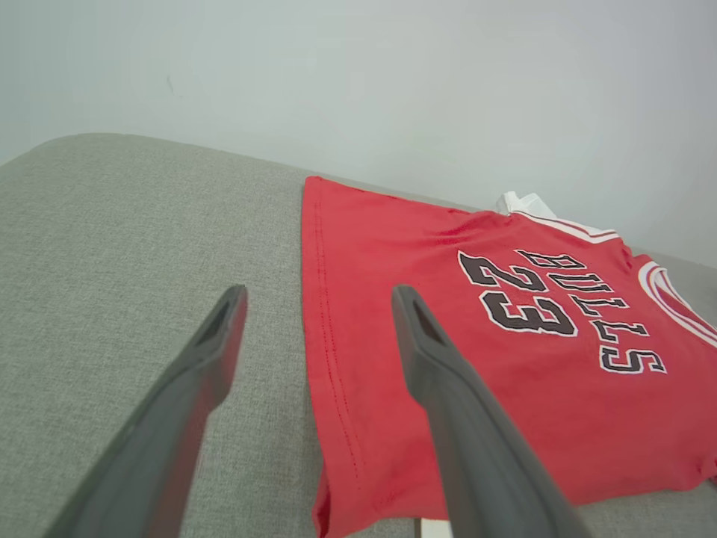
Question: What distance is the garment at (x=549, y=388) from the camera at?
Answer: 0.240 m

Question: Distance, the point at (x=329, y=202) to the garment at (x=549, y=388)?
Answer: 0.223 m

Question: Tell me how far into the scene the point at (x=436, y=107) sits, measured from the camera.
Answer: 0.542 m

Question: Estimate how far from the lens the point at (x=202, y=234) is.
Answer: 0.258 m

Question: How far off is the point at (x=202, y=234) from the point at (x=615, y=63)?
Answer: 0.608 m

Question: distance camera the point at (x=554, y=339)
Answer: 0.276 m

Question: Give the depth of the point at (x=329, y=202) relative to the camera.
Answer: 0.341 m

